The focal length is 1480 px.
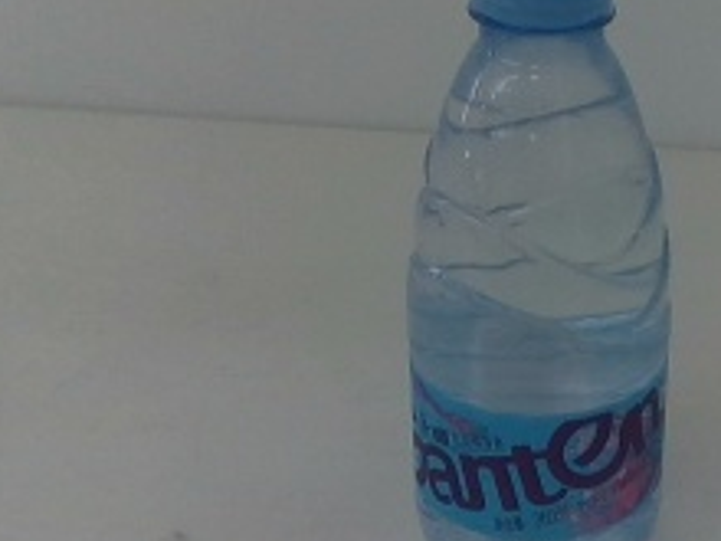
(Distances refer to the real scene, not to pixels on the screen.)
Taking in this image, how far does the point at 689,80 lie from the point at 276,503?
29.3 cm

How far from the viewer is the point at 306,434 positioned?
45.2cm

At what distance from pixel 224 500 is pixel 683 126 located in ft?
0.975

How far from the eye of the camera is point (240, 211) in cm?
59.4

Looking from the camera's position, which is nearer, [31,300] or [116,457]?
[116,457]

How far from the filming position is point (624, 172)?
33.5cm

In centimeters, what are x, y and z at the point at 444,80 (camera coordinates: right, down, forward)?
(3.6, -8.2, 64.0)

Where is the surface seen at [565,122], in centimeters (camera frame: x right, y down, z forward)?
(4.5, -3.3, 32.5)

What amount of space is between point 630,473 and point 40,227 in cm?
29.4

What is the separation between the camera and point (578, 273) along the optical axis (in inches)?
13.27

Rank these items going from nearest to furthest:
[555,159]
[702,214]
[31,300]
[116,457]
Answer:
[555,159] → [116,457] → [31,300] → [702,214]

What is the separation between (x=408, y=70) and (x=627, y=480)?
0.314m

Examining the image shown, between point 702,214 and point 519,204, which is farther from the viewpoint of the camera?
point 702,214

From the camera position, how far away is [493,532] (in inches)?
14.37

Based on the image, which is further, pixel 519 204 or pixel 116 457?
pixel 116 457

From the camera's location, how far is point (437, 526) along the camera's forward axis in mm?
379

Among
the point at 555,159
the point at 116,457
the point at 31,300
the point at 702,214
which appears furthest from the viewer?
the point at 702,214

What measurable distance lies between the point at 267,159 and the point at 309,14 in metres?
0.064

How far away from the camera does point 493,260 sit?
1.110 feet

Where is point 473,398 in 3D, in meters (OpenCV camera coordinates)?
(0.027, 0.030, 0.352)

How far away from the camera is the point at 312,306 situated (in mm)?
524

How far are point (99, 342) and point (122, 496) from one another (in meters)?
0.088

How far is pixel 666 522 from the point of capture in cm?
40.6
